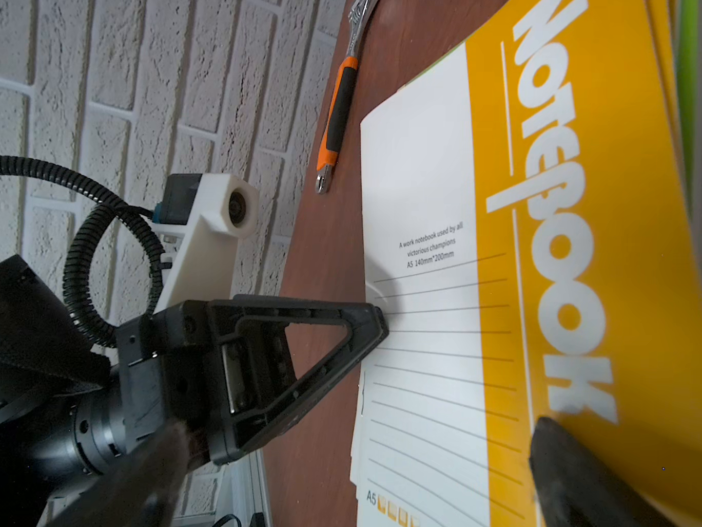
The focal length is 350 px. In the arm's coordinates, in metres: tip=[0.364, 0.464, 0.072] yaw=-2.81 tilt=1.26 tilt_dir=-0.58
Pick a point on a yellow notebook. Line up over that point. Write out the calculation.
Yellow notebook: at (533, 273)
Going straight down, the gripper lands at: (508, 432)
Offset right in the picture ≈ 0.023 m
Offset up in the picture ≈ 0.047 m
Picture right, in the arm's axes = (cos(yaw), sin(yaw)) = (cos(-2.81), sin(-2.81)) = (-0.946, -0.326)
Picture up, in the arm's axes = (-sin(yaw), cos(yaw)) = (0.326, -0.946)
Move = offset right × picture right + offset up × picture up = 0.023 × (-0.946, -0.326) + 0.047 × (0.326, -0.946) = (-0.006, -0.052) m
Target = tip + move = (0.364, 0.464) + (-0.006, -0.052) = (0.358, 0.412) m
Distance to move = √((-0.006)² + (-0.052)²) = 0.052 m
Already lined up (within 0.02 m)? 0.052 ≥ 0.02, so no
